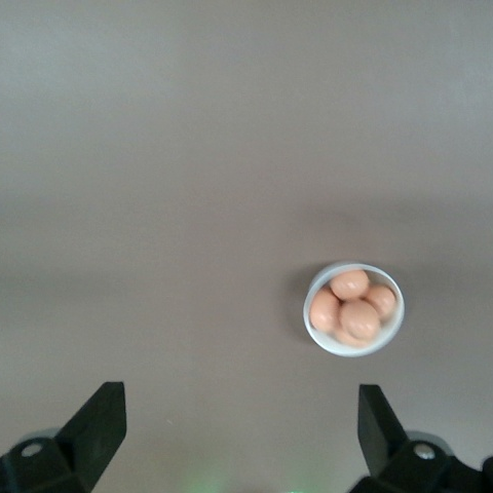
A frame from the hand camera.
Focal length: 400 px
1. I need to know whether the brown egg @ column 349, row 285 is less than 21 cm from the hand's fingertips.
no
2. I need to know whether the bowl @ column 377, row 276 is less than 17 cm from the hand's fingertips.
no
